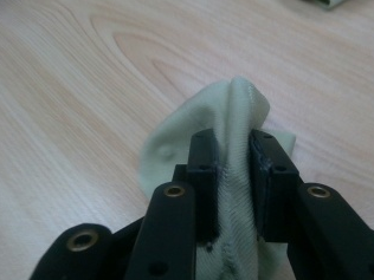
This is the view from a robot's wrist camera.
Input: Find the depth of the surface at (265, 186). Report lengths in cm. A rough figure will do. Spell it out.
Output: seven centimetres
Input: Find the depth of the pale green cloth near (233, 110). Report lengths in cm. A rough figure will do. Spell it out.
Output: ten centimetres
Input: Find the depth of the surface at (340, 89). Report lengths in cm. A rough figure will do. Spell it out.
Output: thirteen centimetres
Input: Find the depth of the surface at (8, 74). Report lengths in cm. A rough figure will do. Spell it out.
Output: seventeen centimetres
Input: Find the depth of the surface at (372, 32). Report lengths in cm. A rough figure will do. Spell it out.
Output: fifteen centimetres
